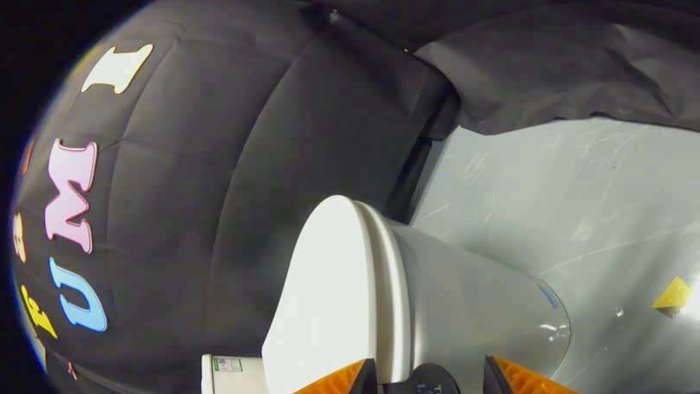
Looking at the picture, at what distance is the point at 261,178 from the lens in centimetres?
68.4

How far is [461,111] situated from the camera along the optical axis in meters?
0.795

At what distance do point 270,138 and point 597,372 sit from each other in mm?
798

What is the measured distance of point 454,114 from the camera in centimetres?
83.7

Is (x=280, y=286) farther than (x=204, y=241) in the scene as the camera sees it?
Yes

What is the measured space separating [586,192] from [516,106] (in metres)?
0.334

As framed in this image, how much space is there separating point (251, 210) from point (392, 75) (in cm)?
53.4

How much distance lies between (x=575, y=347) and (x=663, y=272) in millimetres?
174

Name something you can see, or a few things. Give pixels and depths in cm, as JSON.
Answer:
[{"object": "black cloth wall", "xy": [232, 189], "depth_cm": 67.0}]

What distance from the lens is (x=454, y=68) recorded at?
679mm

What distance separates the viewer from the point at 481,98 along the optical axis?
66.6 cm

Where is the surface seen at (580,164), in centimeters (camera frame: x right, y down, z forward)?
(36.2, -8.4, 35.2)

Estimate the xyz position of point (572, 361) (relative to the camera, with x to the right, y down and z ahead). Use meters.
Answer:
(0.286, 0.244, 0.226)

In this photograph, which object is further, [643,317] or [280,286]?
[280,286]

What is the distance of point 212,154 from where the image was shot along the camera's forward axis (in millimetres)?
624

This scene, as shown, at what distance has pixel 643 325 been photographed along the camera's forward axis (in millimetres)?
161

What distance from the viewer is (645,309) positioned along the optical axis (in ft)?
0.554
